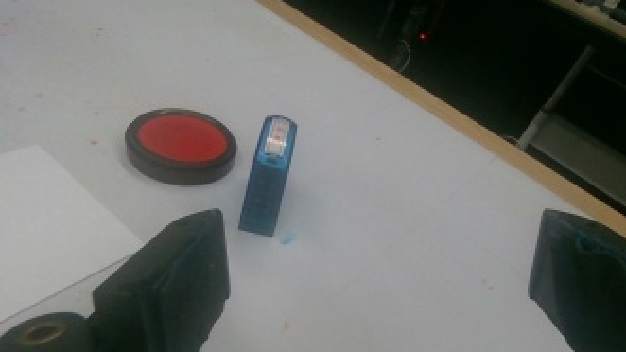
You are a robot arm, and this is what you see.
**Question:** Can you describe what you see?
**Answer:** A blue upright object stands beside a round red pad with a dark rim on a pale table, with a white sheet to the left and dark gripper fingers at the edges.

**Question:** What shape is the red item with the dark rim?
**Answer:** It is round and flat, like a disc.

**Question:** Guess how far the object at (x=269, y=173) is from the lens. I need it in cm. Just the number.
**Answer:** 21.9

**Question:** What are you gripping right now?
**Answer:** Nothing; the gripper is open.

